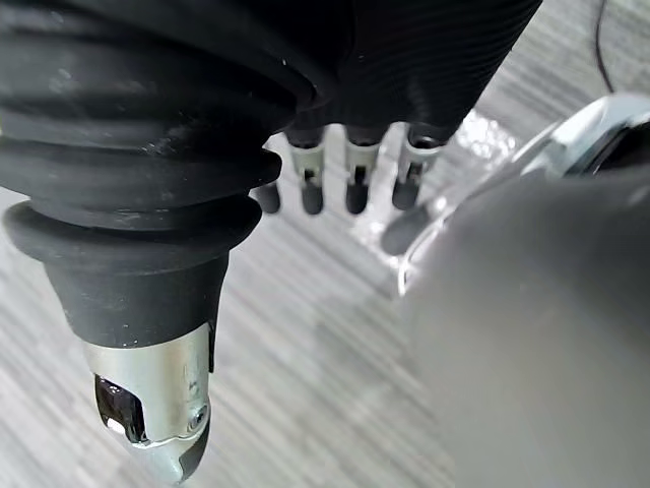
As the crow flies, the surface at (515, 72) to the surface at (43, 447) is 57.1 inches.
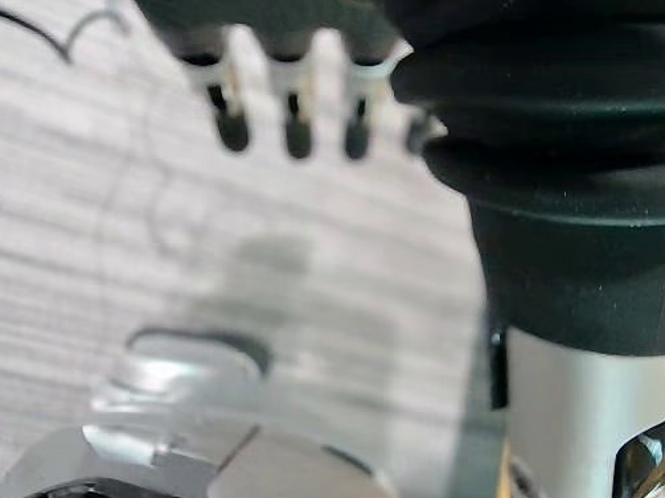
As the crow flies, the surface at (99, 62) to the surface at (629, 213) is 26.5 inches.
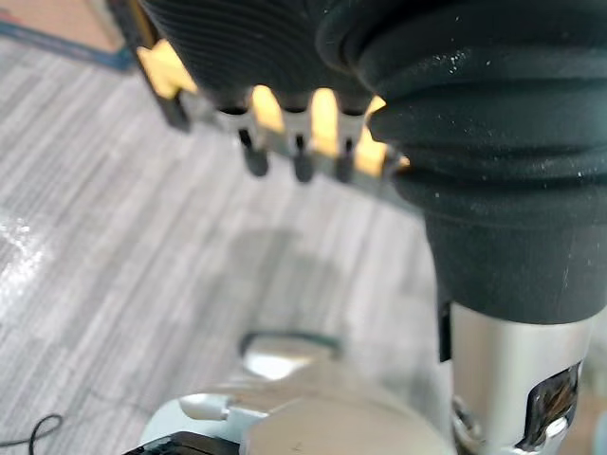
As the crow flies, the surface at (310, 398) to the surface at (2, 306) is 24.1 inches.
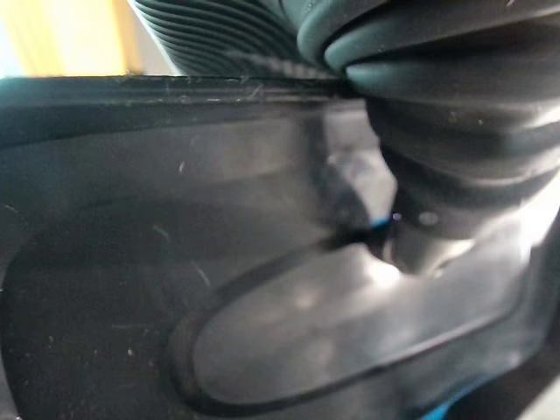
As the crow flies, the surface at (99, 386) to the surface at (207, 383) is 1.1 inches.
